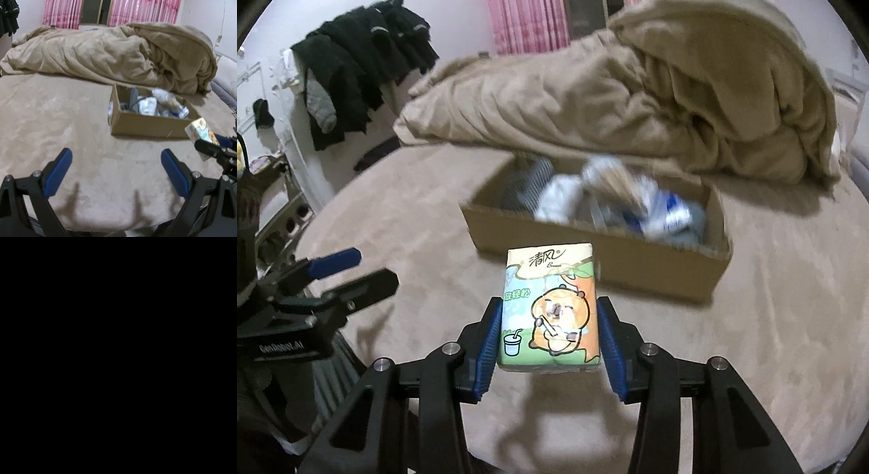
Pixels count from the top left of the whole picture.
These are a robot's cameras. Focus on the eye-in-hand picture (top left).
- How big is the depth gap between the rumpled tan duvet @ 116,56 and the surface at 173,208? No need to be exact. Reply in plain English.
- Roughly 23 cm.
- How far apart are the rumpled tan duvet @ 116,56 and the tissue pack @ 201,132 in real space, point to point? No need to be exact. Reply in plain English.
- The distance is about 38 cm.
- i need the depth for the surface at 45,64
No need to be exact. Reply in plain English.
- The camera is 39 cm from the surface at 45,64.
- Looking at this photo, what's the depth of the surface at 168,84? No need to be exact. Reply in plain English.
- About 49 cm from the camera.
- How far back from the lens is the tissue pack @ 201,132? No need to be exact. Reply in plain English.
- Around 15 cm.
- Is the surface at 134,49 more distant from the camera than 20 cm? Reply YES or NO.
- YES
